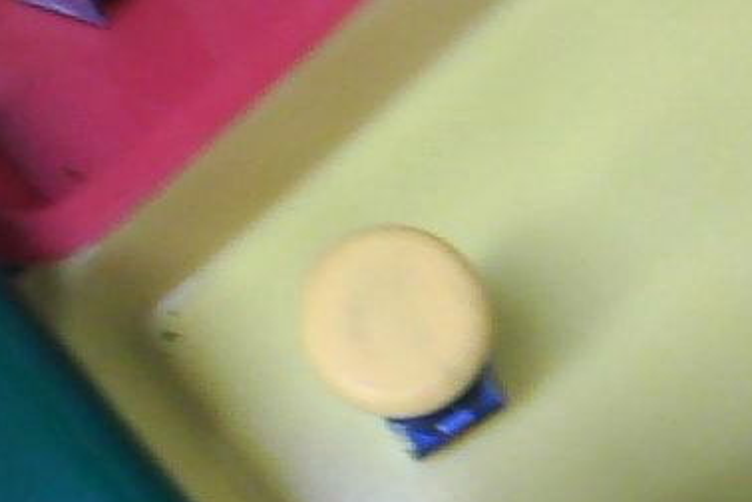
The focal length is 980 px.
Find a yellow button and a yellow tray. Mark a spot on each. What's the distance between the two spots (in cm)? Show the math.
Yellow button: at (398, 321), depth ≈ 19.1 cm
Yellow tray: at (707, 132), depth ≈ 26.5 cm
Gap in the image plane ≈ 10.0 cm
Depth gap = 26.5 - 19.1 = 7.4 cm
Total distance = √(gap in the image plane² + depth gap²) = √(10.0² + 7.4²) = 12.4 cm
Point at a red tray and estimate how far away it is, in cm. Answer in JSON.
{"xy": [44, 120], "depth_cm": 29.7}
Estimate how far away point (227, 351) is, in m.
0.274
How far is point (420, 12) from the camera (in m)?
0.267
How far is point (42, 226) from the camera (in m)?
0.254
